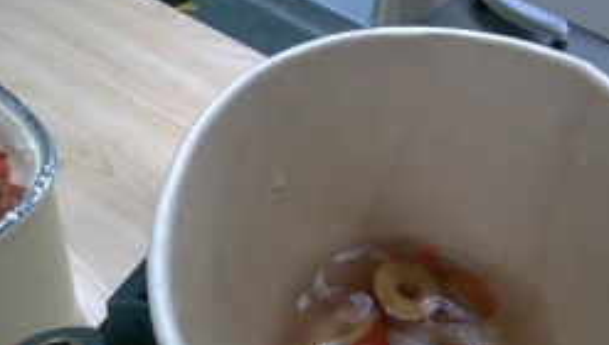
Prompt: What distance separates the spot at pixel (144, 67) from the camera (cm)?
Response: around 46.5 centimetres

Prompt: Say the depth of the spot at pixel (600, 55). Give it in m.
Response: around 1.845 metres

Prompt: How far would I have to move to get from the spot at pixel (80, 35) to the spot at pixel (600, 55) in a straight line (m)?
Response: around 1.872 metres

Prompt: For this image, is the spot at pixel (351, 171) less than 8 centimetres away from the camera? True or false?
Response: false

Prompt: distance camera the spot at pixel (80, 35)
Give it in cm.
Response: around 48.7 centimetres

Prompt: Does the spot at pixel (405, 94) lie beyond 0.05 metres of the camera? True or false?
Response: true

